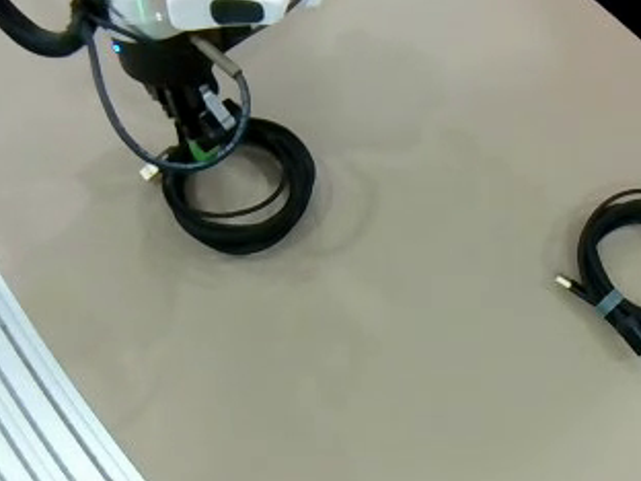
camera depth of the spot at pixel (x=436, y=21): 68 cm
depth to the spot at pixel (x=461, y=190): 61 cm
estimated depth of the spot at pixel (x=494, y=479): 51 cm
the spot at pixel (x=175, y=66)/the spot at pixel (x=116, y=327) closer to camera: the spot at pixel (x=175, y=66)
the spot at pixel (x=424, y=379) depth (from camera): 54 cm
